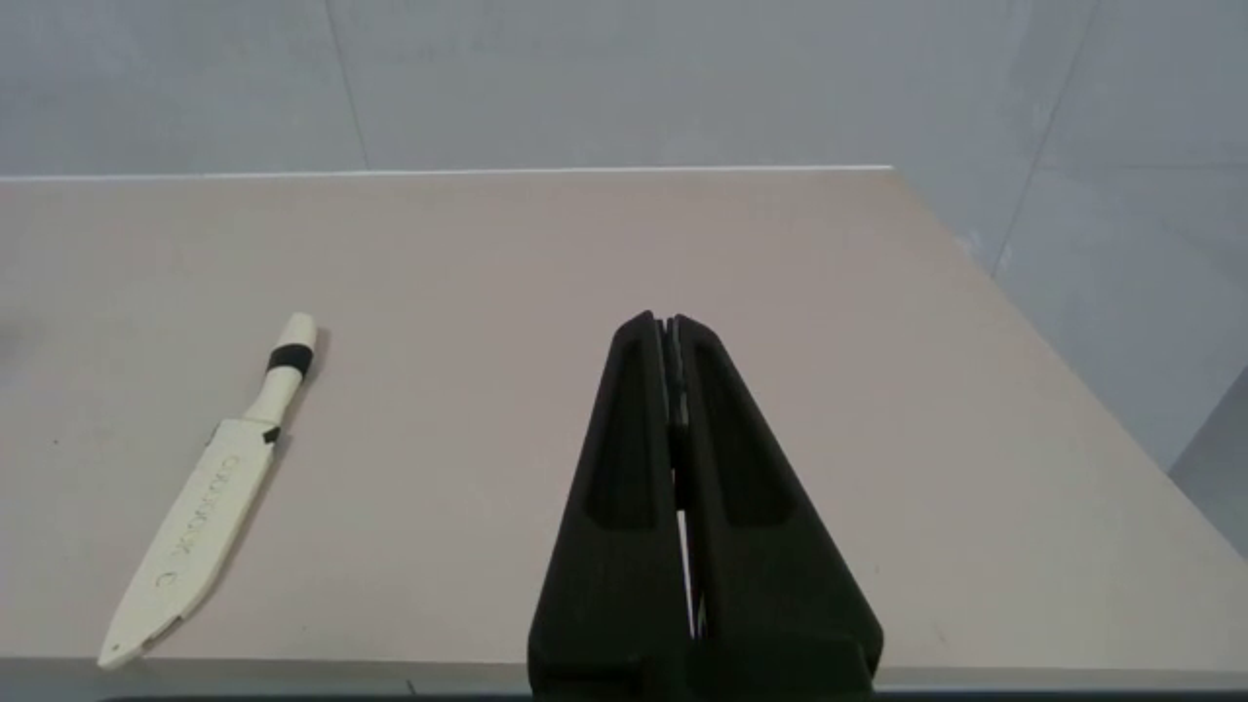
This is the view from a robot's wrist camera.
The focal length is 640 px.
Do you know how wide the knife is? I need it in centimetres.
approx. 3.7 cm
